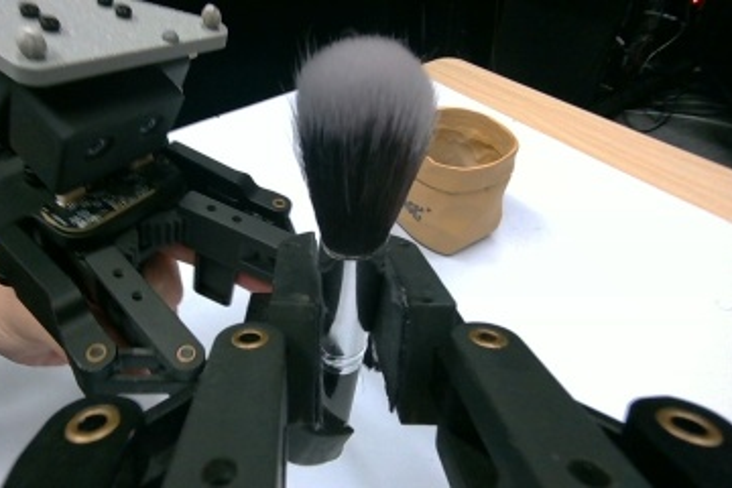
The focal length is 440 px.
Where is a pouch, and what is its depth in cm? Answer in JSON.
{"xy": [460, 184], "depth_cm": 26.2}
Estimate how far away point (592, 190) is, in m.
0.342
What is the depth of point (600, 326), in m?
0.257
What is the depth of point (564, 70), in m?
1.280
